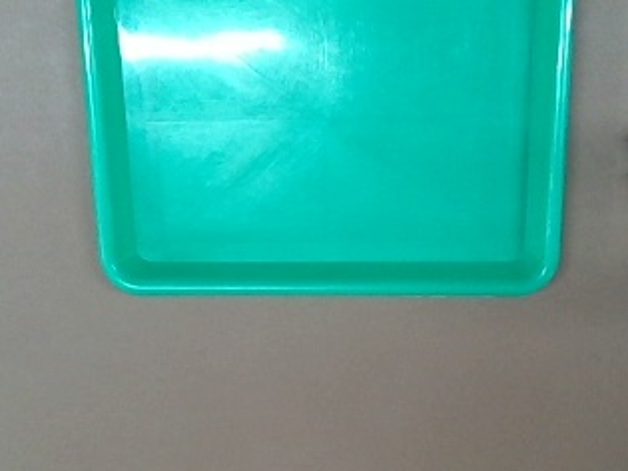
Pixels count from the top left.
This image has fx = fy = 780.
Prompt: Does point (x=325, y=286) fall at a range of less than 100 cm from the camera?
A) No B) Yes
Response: B

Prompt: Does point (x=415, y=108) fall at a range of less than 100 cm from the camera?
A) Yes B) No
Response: A

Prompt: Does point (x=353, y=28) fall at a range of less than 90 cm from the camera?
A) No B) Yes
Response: B

